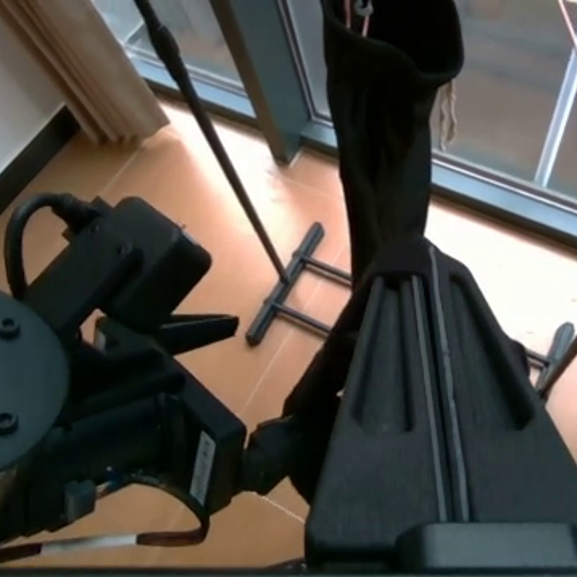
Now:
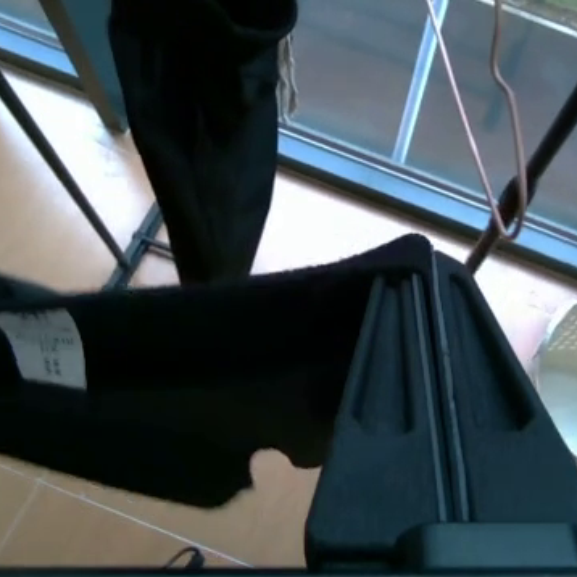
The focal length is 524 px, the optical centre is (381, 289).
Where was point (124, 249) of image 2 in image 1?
[286, 265]
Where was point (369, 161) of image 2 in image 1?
[513, 187]
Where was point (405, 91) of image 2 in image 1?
[552, 116]
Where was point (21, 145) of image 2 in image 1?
[208, 177]
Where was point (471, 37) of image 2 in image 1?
out of view
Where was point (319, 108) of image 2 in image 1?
[466, 137]
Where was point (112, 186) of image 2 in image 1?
[278, 211]
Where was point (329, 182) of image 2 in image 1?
[472, 207]
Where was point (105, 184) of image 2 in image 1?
[272, 209]
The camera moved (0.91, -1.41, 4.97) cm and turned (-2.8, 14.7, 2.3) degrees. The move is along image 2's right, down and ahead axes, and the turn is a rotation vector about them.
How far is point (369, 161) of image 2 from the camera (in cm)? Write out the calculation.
Same point in image 1: (513, 187)
Lens distortion: small
With the camera's turn undone = (513, 187) rotated by (2.8, -14.7, -2.3) degrees = (372, 161)
Shift in x = 372 - 369 = 3 px, too small to triangulate
Depth by eye ≈ 148.4 cm
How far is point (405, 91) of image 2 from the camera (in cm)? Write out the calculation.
Same point in image 1: (552, 116)
Lens distortion: small
With the camera's turn undone = (552, 116) rotated by (2.8, -14.7, -2.3) degrees = (406, 92)
Shift in x = 406 - 405 = 1 px, too small to triangulate
Depth by eye ≈ 123.4 cm
